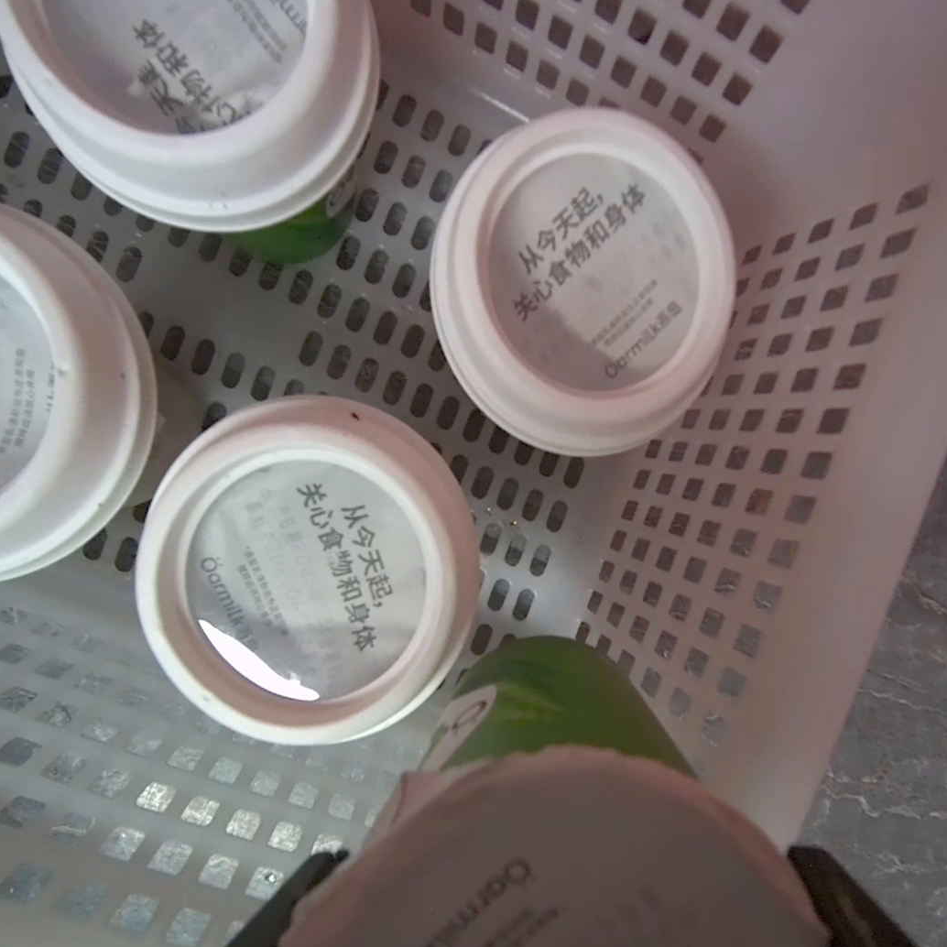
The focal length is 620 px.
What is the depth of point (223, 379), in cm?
19.7
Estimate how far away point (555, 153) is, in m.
0.135
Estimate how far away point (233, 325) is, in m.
0.196
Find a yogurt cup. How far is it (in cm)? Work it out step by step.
Pixel: (584, 244)
Edge pixels: (444, 346), (726, 220)
Size in the image = sqrt((726 - 444)^2 + (346 - 220)^2) = 309 px
Physical size ≈ 6.9 cm
Distance = focal length * physical size / size in the image = 620 * 6.9 / 309 = 13.8 cm
